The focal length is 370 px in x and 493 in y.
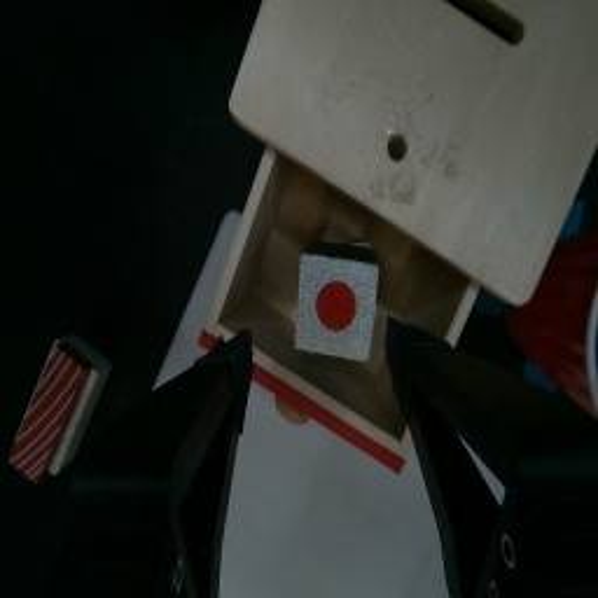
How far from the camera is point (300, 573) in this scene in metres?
0.284

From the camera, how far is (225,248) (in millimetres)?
262

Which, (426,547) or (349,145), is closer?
(349,145)

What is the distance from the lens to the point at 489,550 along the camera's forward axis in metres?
0.083

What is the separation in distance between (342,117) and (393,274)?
12.1cm

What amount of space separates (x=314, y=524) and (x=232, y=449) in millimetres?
189

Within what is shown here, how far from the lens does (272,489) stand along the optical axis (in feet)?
0.912

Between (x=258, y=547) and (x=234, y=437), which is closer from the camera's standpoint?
(x=234, y=437)

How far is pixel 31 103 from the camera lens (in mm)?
258

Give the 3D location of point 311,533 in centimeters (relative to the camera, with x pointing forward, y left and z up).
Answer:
(28.0, -0.8, -13.5)

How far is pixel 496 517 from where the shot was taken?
0.329 feet

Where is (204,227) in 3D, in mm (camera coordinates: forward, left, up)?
(261, 69, 39)

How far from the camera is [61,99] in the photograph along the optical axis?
0.257m

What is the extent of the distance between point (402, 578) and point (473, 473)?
0.214 metres

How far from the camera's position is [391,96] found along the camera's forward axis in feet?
0.480

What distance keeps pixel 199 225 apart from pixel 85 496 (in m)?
0.205

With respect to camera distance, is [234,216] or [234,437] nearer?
[234,437]
